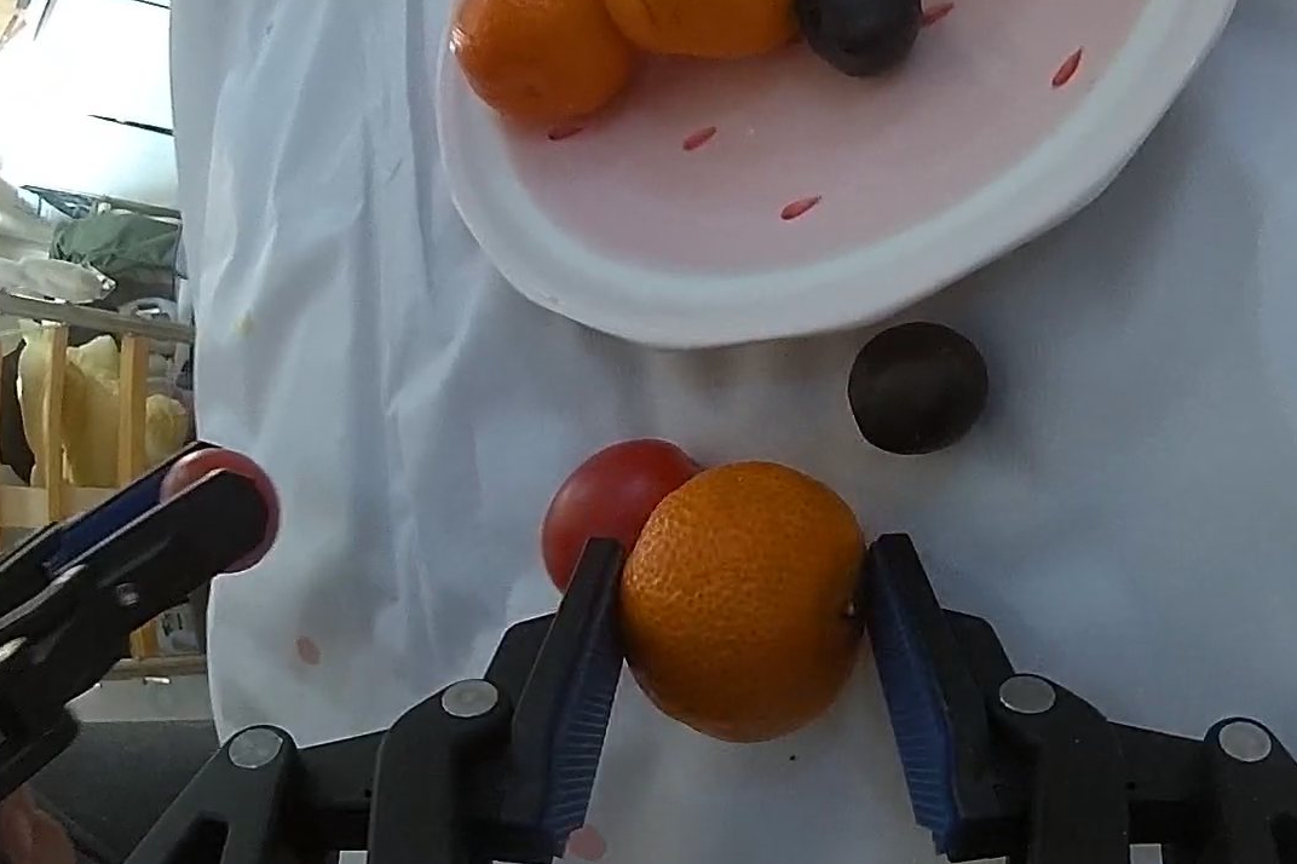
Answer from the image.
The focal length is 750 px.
1. Would the gripper, opening to 8.1 cm, be too small for the orange located at 741,631?
Nope.
2. does moving the plate located at 741,199 to the orange located at 741,631 mean bringing it closer to the camera or farther from the camera?
closer
3. The tomato located at 620,483 stays where it is. Does the plate located at 741,199 need to move up or down in the image to get there?
down
